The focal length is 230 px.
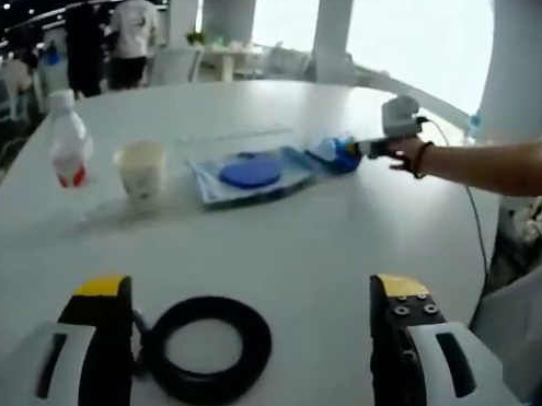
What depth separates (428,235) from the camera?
33.0 cm

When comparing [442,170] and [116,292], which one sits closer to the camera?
[116,292]

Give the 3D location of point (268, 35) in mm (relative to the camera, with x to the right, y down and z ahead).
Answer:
(27, -2929, 3327)

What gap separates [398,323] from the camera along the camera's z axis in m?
0.072

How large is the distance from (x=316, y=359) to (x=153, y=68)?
161.9cm

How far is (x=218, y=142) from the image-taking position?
1.535 ft

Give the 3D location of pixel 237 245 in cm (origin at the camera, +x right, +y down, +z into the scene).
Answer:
(-3.9, 5.1, 27.1)

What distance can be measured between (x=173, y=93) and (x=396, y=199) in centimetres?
80.2

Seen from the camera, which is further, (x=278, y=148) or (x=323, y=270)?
(x=278, y=148)

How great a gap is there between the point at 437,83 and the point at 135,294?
99.15 inches

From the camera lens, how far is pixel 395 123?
34.1 cm

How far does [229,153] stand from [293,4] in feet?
12.243

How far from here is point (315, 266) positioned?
26.4 cm

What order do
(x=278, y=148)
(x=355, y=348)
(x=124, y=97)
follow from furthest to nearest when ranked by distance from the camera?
1. (x=124, y=97)
2. (x=278, y=148)
3. (x=355, y=348)

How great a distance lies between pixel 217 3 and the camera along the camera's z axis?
158.94 inches

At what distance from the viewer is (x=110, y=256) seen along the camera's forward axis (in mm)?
217

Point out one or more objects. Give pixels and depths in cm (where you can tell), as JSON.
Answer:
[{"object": "black ring", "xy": [207, 348]}, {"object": "white round table", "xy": [327, 241], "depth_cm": 29.8}]

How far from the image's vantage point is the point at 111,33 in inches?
56.51
